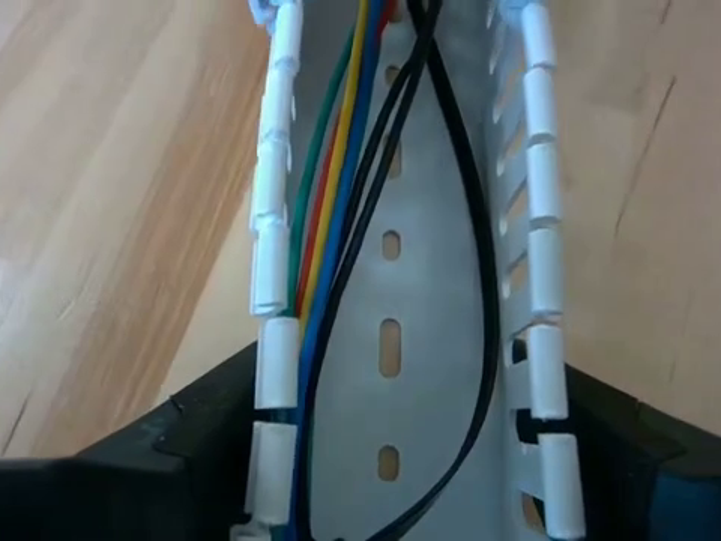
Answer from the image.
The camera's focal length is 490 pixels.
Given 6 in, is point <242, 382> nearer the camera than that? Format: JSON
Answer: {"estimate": true}
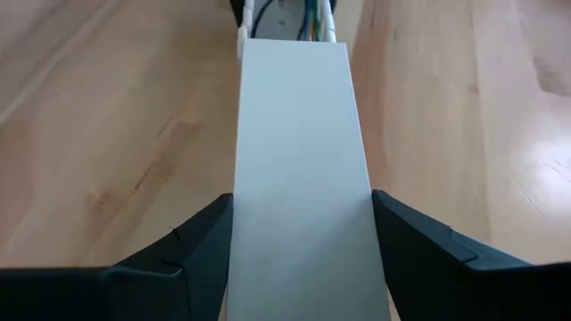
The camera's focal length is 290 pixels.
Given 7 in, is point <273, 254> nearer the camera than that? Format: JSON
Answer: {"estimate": true}
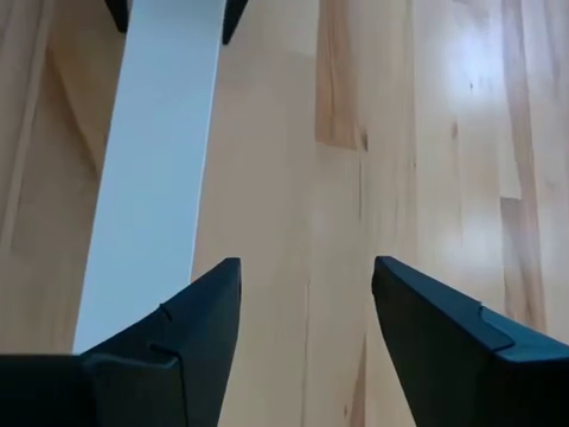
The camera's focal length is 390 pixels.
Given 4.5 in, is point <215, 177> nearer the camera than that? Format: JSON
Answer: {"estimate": false}
